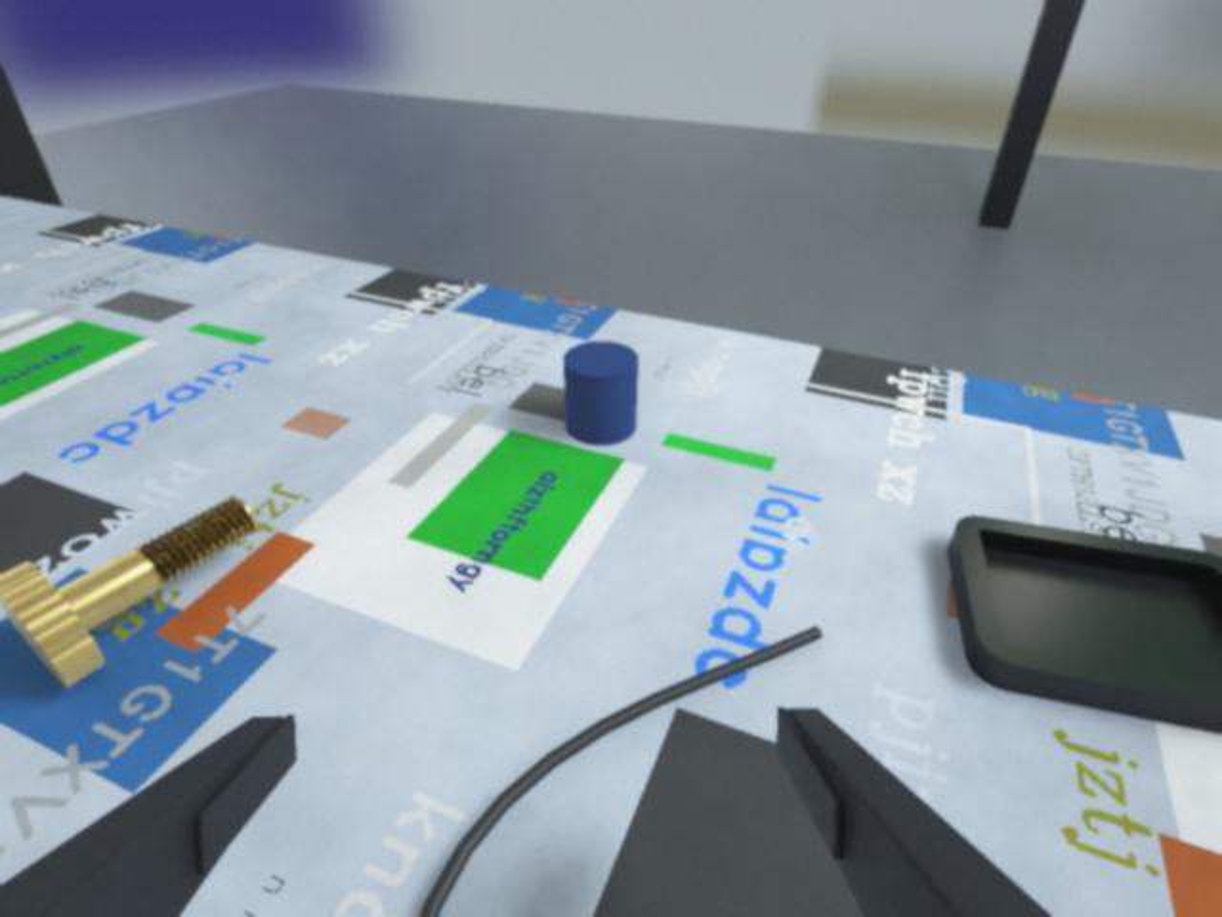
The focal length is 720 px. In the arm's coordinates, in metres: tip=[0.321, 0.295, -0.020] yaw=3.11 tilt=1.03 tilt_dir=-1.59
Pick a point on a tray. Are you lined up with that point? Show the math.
Tray: at (1091, 619)
Going straight down, the gripper lands at: (549, 857)
Gap right in the image ≈ 0.179 m
Gap up in the image ≈ 0.072 m
Image right, in the arm's axes = (cos(yaw), sin(yaw)) = (cos(3.11), sin(3.11)) = (-1.000, 0.032)
Image up, in the arm's axes = (-sin(yaw), cos(yaw)) = (-0.032, -1.000)
Move = gap right * image right + gap up * image up = 0.179 * (-1.000, 0.032) + 0.072 * (-0.032, -1.000) = (-0.181, -0.066) m
New position = tip + move = (0.321, 0.295) + (-0.181, -0.066) = (0.140, 0.229) m
Length of the move = sqrt((-0.181)^2 + (-0.066)^2) = 0.193 m
Lined up (within 0.02 m)? 0.193 >= 0.02, so no
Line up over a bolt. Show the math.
Bolt: at (111, 587)
Going straight down, the gripper lands at: (549, 857)
Gap right in the image ≈ -0.137 m
Gap up in the image ≈ 0.072 m
Image right, in the arm's axes = (cos(yaw), sin(yaw)) = (cos(3.11), sin(3.11)) = (-1.000, 0.032)
Image up, in the arm's axes = (-sin(yaw), cos(yaw)) = (-0.032, -1.000)
Move = gap right * image right + gap up * image up = -0.137 * (-1.000, 0.032) + 0.072 * (-0.032, -1.000) = (0.135, -0.076) m
New position = tip + move = (0.321, 0.295) + (0.135, -0.076) = (0.456, 0.219) m
Length of the move = sqrt(0.135^2 + (-0.076)^2) = 0.155 m
Lined up to begin with (within 0.02 m)? 0.155 >= 0.02, so no
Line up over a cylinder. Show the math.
Cylinder: at (600, 392)
Going straight down, the gripper lands at: (549, 857)
Gap right in the image ≈ 0.015 m
Gap up in the image ≈ 0.181 m
Image right, in the arm's axes = (cos(yaw), sin(yaw)) = (cos(3.11), sin(3.11)) = (-1.000, 0.032)
Image up, in the arm's axes = (-sin(yaw), cos(yaw)) = (-0.032, -1.000)
Move = gap right * image right + gap up * image up = 0.015 * (-1.000, 0.032) + 0.181 * (-0.032, -1.000) = (-0.021, -0.181) m
New position = tip + move = (0.321, 0.295) + (-0.021, -0.181) = (0.300, 0.114) m
Length of the move = sqrt((-0.021)^2 + (-0.181)^2) = 0.182 m
Lined up to begin with (within 0.02 m)? 0.182 >= 0.02, so no
